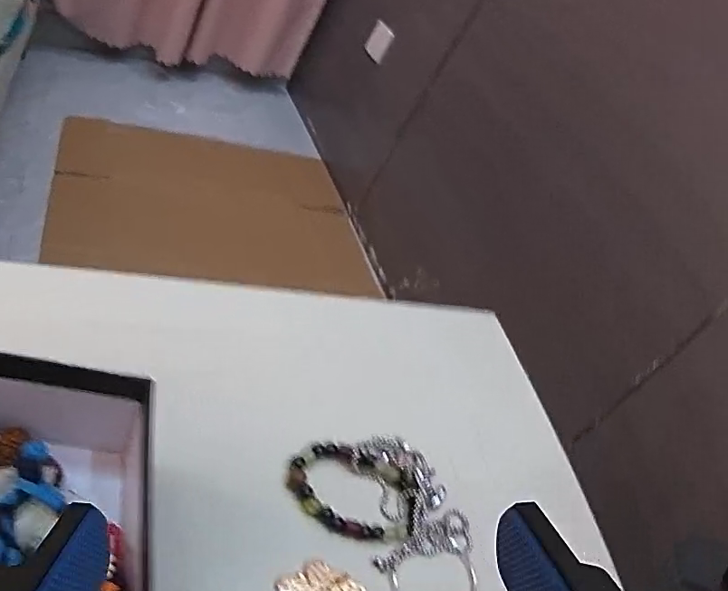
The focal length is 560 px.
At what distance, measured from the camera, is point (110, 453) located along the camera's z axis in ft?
0.73

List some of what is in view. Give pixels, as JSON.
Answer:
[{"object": "silver chain", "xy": [427, 541]}, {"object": "bead bracelet", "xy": [337, 492]}]

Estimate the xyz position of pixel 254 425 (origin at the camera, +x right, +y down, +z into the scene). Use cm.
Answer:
(-5.5, 6.7, 27.5)

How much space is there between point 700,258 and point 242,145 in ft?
3.63

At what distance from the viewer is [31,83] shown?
1184 millimetres

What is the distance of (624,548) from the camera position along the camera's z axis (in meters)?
0.64

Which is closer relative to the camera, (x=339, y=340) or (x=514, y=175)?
(x=339, y=340)

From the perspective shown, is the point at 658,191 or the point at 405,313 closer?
the point at 405,313

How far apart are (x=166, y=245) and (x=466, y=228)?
0.55m

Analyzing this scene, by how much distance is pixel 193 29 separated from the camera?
1.43 meters

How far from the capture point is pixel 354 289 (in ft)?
3.79

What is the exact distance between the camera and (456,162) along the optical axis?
1034 mm

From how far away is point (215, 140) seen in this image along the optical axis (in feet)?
4.39

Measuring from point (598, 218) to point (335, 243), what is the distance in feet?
2.07

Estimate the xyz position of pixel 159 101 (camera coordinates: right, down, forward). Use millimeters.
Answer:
(-532, -535, 1367)

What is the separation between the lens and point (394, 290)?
116.3 cm

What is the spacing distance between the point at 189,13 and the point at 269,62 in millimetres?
317

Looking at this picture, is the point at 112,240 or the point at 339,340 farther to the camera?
the point at 112,240
